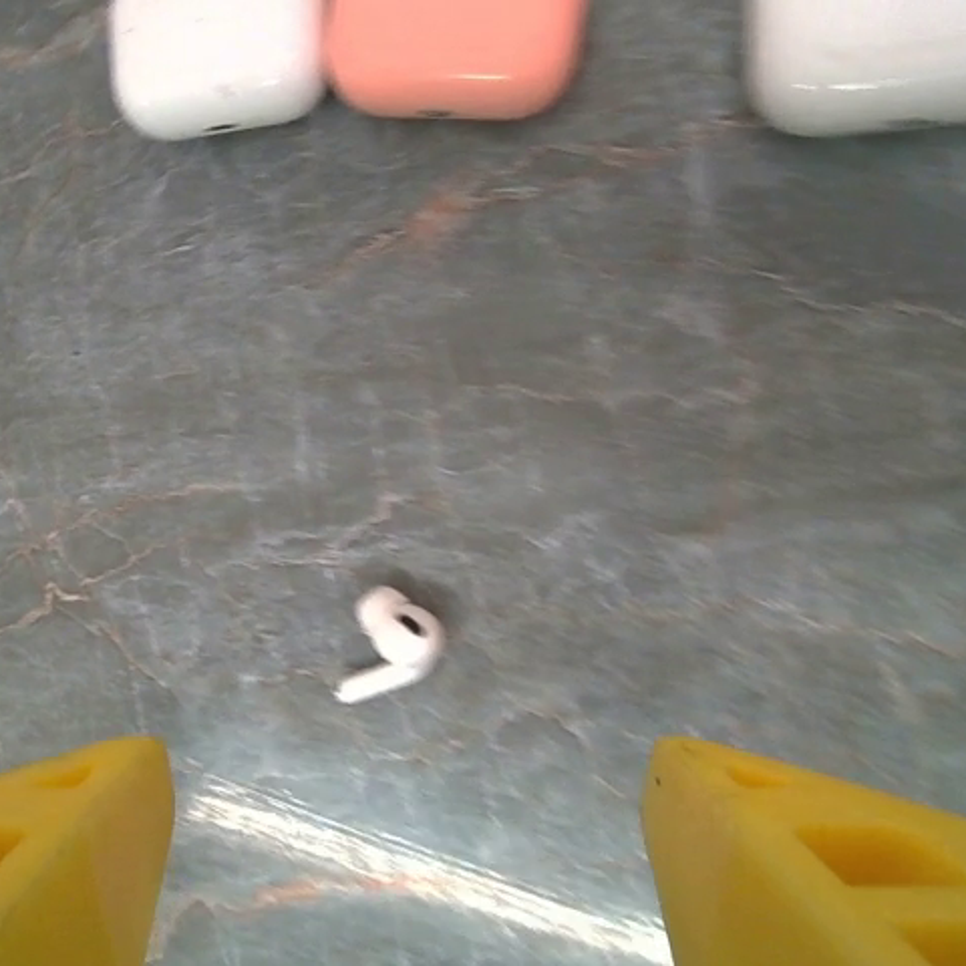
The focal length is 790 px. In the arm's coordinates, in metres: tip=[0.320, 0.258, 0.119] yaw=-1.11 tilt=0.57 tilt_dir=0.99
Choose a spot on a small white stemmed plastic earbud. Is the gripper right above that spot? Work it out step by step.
Small white stemmed plastic earbud: at (407, 634)
Spot straight below the gripper: (537, 636)
Error right in the image ≈ -0.029 m
Error up in the image ≈ 0.001 m
Image right, in the arm's axes = (cos(yaw), sin(yaw)) = (cos(-1.11), sin(-1.11)) = (0.445, -0.896)
Image up, in the arm's axes = (-sin(yaw), cos(yaw)) = (0.896, 0.445)
Move = error right · image right + error up · image up = -0.029 · (0.445, -0.896) + 0.001 · (0.896, 0.445) = (-0.012, 0.026) m
Goal = tip + move = (0.320, 0.258) + (-0.012, 0.026) = (0.308, 0.284) m
Length of the move = √((-0.012)² + 0.026²) = 0.029 m
Lined up (within 0.02 m)? 0.029 ≥ 0.02, so no
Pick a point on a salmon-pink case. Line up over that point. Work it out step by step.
Salmon-pink case: at (403, 59)
Spot straight below the gripper: (537, 636)
Error right in the image ≈ -0.027 m
Error up in the image ≈ 0.135 m
Image right, in the arm's axes = (cos(yaw), sin(yaw)) = (cos(-1.11), sin(-1.11)) = (0.445, -0.896)
Image up, in the arm's axes = (-sin(yaw), cos(yaw)) = (0.896, 0.445)
Move = error right · image right + error up · image up = -0.027 · (0.445, -0.896) + 0.135 · (0.896, 0.445) = (0.109, 0.084) m
Goal = tip + move = (0.320, 0.258) + (0.109, 0.084) = (0.429, 0.342) m
Length of the move = √(0.109² + 0.084²) = 0.138 m
Lined up already (within 0.02 m)? 0.138 ≥ 0.02, so no
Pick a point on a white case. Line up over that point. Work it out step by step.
White case: at (202, 69)
Spot straight below the gripper: (537, 636)
Error right in the image ≈ -0.079 m
Error up in the image ≈ 0.141 m
Image right, in the arm's axes = (cos(yaw), sin(yaw)) = (cos(-1.11), sin(-1.11)) = (0.445, -0.896)
Image up, in the arm's axes = (-sin(yaw), cos(yaw)) = (0.896, 0.445)
Move = error right · image right + error up · image up = -0.079 · (0.445, -0.896) + 0.141 · (0.896, 0.445) = (0.091, 0.134) m
Goal = tip + move = (0.320, 0.258) + (0.091, 0.134) = (0.411, 0.392) m
Length of the move = √(0.091² + 0.134²) = 0.162 m
Lined up already (within 0.02 m)? 0.162 ≥ 0.02, so no
